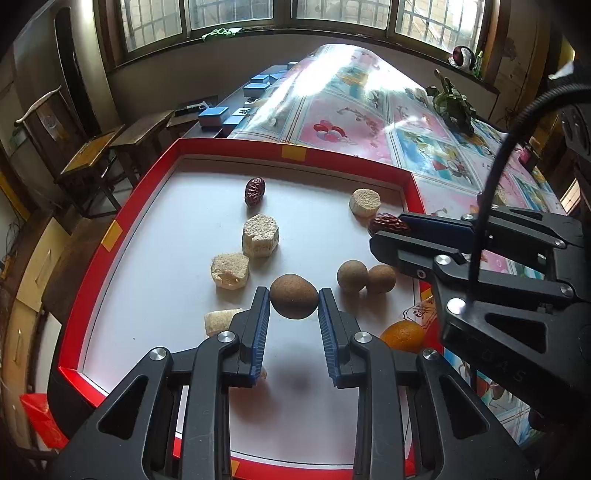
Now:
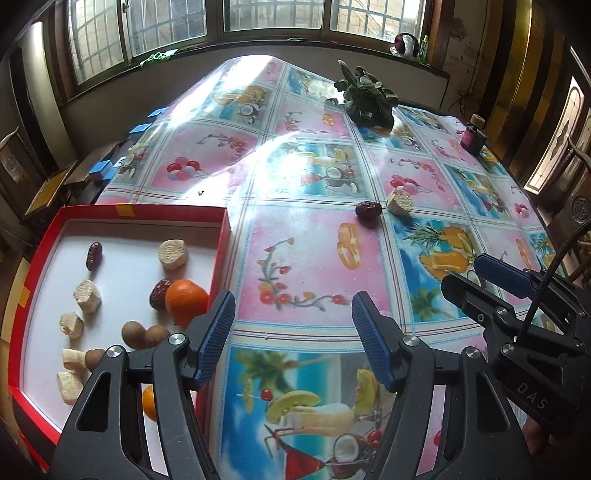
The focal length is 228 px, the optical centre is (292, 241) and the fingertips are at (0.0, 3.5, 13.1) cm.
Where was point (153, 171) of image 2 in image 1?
[299, 126]
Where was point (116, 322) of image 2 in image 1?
[308, 268]
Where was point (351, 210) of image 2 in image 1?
[473, 197]
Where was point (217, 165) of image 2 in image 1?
[359, 136]
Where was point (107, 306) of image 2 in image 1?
[288, 250]
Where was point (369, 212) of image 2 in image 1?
[486, 201]
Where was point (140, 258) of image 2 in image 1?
[321, 203]
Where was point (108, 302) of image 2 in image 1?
[290, 245]
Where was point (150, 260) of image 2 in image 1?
[336, 206]
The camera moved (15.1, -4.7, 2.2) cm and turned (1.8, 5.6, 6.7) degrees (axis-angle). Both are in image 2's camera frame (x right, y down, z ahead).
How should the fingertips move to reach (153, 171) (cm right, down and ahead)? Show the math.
Same point in image 1: (299, 126)
Lens distortion: too large to triangulate
Depth ≈ 25.4 cm
Right of the camera ≈ -18.6 cm
Down from the camera ≈ -9.4 cm
From the fingertips = (right, down, depth) - fingertips = (-18.6, -9.4, 25.4) - (0.0, 3.5, 13.1) = (-18.6, -12.9, 12.3) cm
Is that point where the fingertips would close? no
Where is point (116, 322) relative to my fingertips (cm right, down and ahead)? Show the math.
Same point in image 1: (308, 268)
Lens distortion: too large to triangulate
Depth ≈ 14.6 cm
Right of the camera ≈ -15.5 cm
Down from the camera ≈ 7.1 cm
From the fingertips = (right, down, depth) - fingertips = (-15.5, 7.1, 14.6) - (0.0, 3.5, 13.1) = (-15.5, 3.6, 1.5) cm
Is that point where the fingertips would close? no
